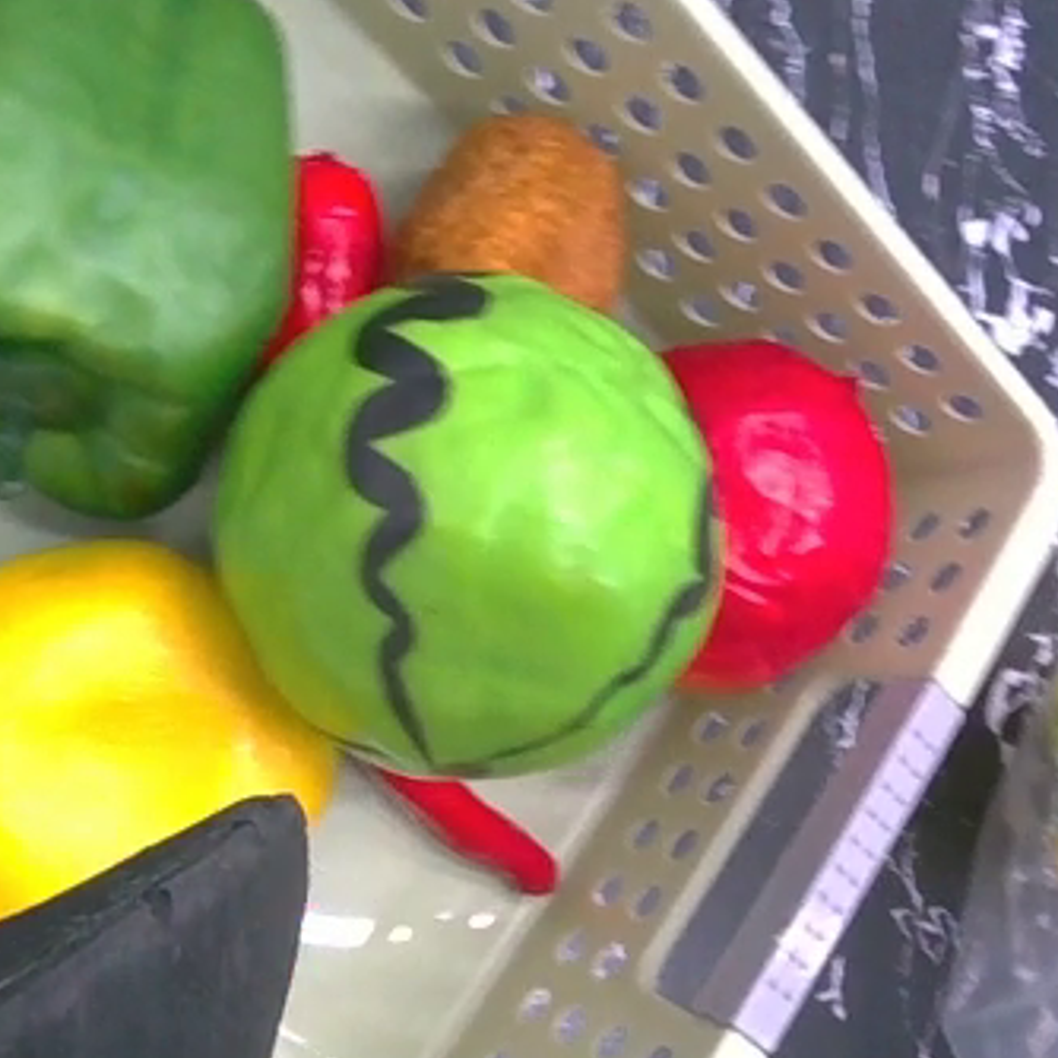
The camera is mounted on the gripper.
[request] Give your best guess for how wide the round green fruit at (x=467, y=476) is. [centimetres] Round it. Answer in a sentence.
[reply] The width across the round green fruit at (x=467, y=476) works out to 8 centimeters.
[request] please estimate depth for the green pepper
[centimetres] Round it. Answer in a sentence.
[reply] The range from the camera to the green pepper is 20 centimeters.
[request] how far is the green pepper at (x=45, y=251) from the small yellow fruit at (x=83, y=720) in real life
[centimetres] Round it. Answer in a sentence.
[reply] From the small yellow fruit at (x=83, y=720) to the green pepper at (x=45, y=251) it is 7 centimeters.
